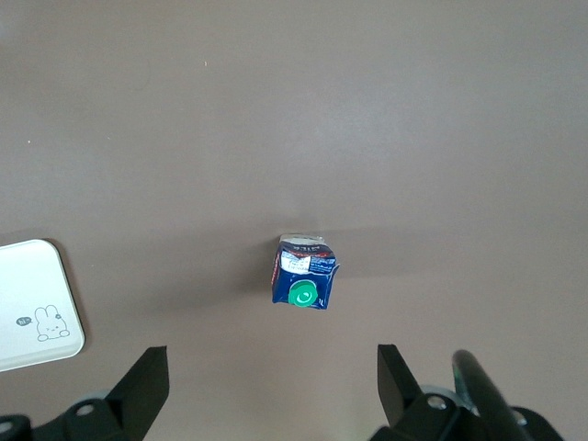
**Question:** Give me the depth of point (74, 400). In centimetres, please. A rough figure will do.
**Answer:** 66 centimetres

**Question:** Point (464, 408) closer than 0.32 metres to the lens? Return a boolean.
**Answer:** true

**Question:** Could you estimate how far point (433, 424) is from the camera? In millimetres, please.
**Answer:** 95 millimetres

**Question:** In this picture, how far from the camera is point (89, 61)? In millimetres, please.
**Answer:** 574 millimetres

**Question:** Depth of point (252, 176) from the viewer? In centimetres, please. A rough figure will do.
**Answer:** 60 centimetres

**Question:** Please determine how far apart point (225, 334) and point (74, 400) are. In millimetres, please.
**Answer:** 318 millimetres

